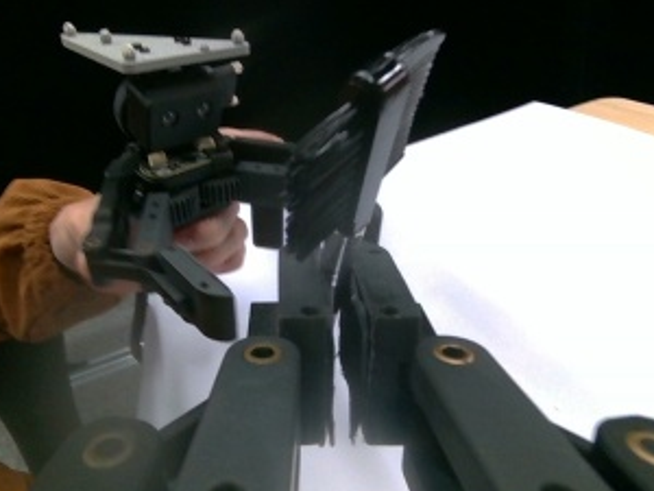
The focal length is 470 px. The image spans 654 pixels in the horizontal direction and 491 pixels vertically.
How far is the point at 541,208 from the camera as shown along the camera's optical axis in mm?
411

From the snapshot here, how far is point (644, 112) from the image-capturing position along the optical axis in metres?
0.572

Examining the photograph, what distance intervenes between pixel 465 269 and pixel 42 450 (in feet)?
1.518

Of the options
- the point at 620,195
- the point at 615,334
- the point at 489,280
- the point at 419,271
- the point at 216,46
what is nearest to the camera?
the point at 216,46

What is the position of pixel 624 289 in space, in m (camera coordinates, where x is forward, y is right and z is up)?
(0.314, 0.187, -0.028)

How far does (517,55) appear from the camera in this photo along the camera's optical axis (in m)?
0.926

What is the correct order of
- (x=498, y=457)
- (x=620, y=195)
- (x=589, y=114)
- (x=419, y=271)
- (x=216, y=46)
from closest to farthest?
(x=498, y=457)
(x=216, y=46)
(x=419, y=271)
(x=620, y=195)
(x=589, y=114)

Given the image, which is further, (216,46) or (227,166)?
(227,166)

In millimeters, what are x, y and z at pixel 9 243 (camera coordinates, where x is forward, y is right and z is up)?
(290, -207, 2)

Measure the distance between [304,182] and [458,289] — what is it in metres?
0.291

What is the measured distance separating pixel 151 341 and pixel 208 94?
21.7 cm

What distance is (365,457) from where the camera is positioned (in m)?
0.250

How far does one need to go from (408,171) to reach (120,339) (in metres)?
1.268

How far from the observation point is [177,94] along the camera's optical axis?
217 millimetres

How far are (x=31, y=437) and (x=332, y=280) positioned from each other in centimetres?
51.9

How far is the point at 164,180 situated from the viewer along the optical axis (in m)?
0.220

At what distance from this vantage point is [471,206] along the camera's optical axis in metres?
0.436

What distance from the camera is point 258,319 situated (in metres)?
0.092

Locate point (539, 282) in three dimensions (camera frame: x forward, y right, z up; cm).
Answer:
(33.5, 14.4, -2.5)

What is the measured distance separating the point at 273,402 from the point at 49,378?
49.8cm

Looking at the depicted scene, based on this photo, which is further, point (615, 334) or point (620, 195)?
point (620, 195)

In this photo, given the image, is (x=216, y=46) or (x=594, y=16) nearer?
(x=216, y=46)

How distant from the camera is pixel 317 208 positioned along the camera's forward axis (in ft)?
0.257
